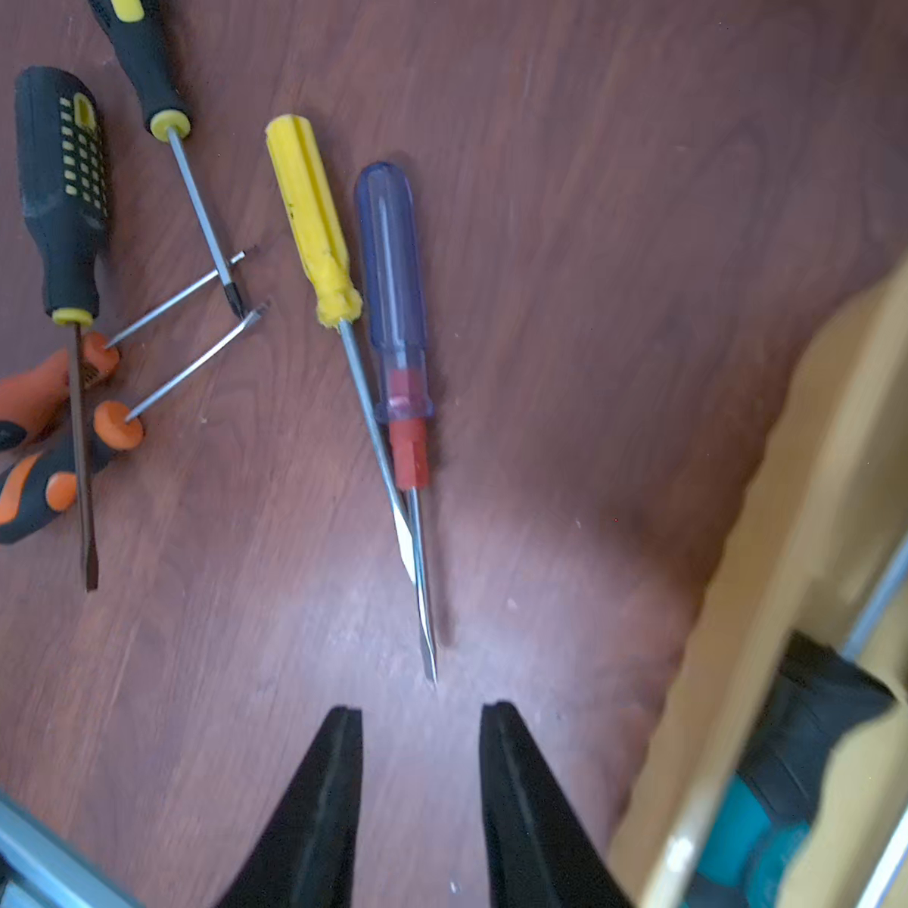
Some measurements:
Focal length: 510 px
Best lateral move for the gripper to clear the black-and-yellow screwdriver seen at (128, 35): right.
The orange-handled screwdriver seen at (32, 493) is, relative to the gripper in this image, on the left.
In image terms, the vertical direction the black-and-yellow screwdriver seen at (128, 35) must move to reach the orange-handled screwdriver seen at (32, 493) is down.
